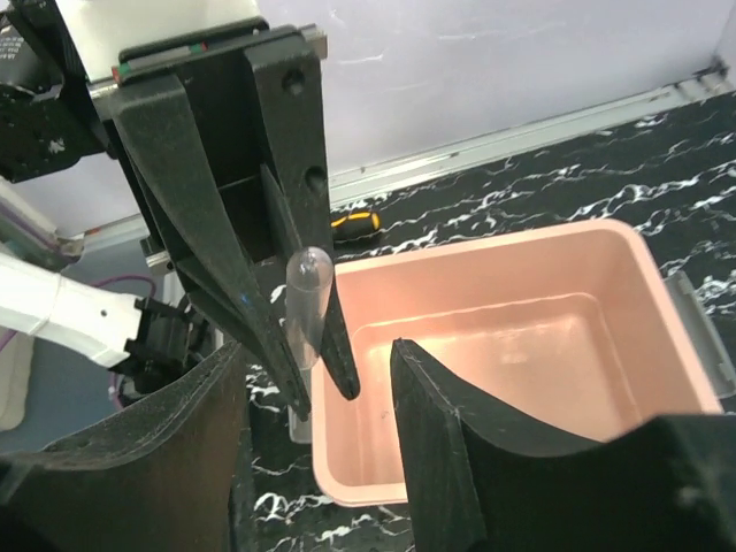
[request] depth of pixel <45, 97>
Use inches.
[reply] ~8.5 in
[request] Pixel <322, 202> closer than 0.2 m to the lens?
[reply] yes
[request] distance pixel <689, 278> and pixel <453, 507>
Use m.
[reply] ~0.587 m
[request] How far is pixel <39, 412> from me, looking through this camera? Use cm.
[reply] ~62.1 cm
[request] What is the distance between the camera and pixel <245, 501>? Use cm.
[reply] ~51.7 cm
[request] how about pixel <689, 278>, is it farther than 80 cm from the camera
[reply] no
